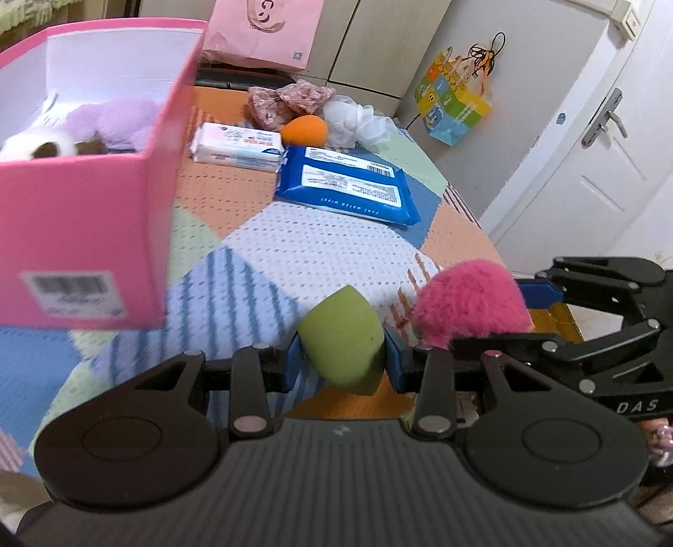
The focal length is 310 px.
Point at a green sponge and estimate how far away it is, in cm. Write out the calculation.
Position in the image: (343, 337)
Opposite edges: (315, 369), (381, 324)
Size in the image = sqrt((381 - 315)^2 + (369 - 324)^2) = 80 px
True size: about 3.5 cm
Depth = focal length * true size / size in the image = 310 * 3.5 / 80 = 13.6 cm
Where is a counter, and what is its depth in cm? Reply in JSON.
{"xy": [295, 261], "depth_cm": 21.9}
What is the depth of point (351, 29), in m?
0.870
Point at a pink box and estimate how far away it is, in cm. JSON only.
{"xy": [84, 219], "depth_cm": 7.8}
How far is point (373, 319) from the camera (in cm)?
13.4
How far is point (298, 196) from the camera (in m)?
0.254
